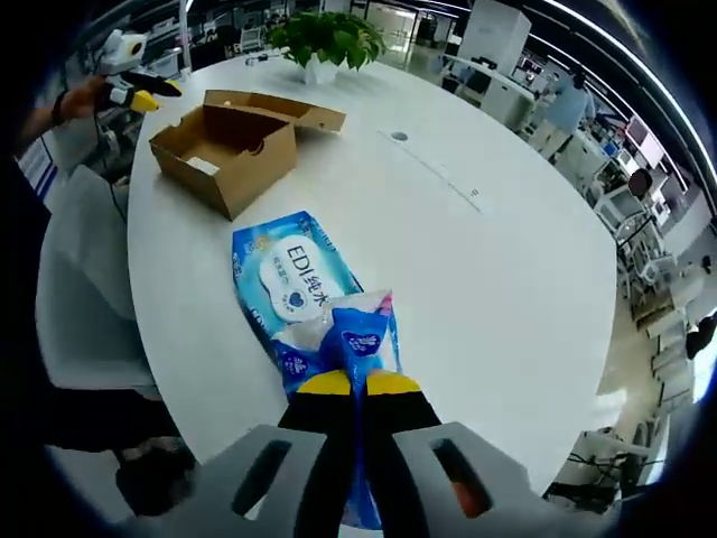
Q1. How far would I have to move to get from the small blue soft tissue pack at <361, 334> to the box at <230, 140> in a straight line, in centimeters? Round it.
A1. Around 49 centimetres, point to point.

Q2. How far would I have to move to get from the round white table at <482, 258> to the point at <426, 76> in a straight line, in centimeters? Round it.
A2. Around 468 centimetres, point to point.

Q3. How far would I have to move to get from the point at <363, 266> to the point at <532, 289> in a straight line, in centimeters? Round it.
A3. Around 29 centimetres, point to point.

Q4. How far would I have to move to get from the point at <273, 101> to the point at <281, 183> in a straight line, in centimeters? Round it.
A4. Around 28 centimetres, point to point.

